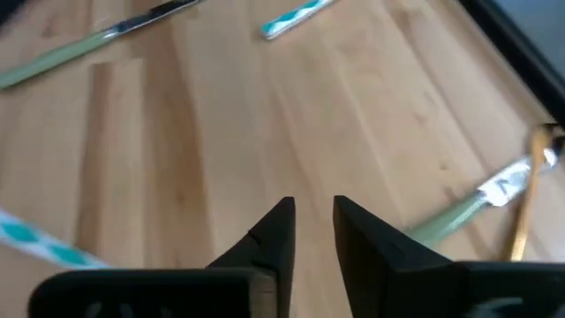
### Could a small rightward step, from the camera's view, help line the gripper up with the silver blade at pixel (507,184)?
Yes.

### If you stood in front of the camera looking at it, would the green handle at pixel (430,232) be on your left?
Yes.

